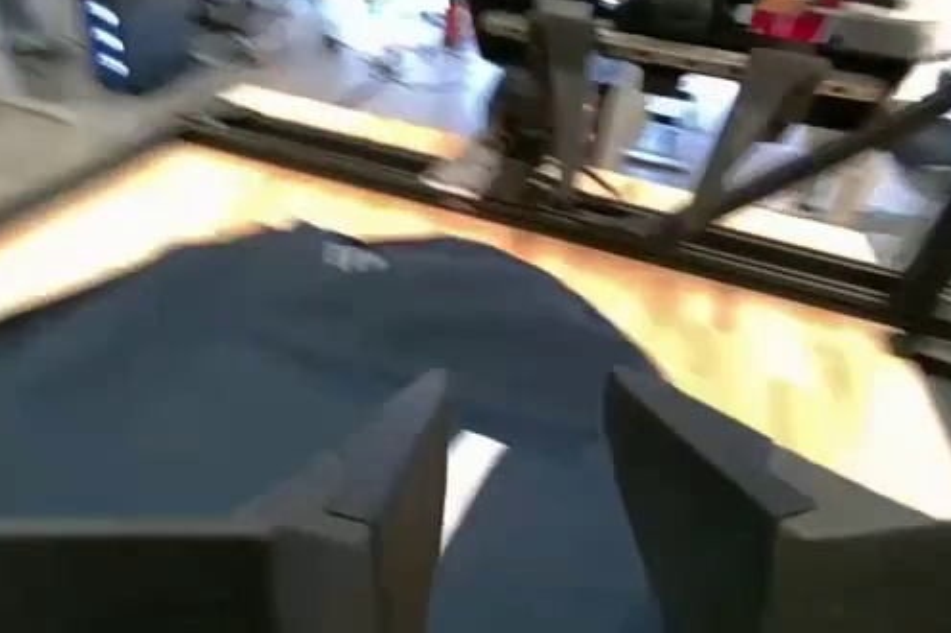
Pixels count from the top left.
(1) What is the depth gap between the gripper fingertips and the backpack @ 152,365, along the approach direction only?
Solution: About 140 millimeters along the axis.
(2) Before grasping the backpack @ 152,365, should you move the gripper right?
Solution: No
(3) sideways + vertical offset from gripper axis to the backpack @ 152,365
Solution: The gripper should go 150 millimeters to the left and 64 millimeters down.
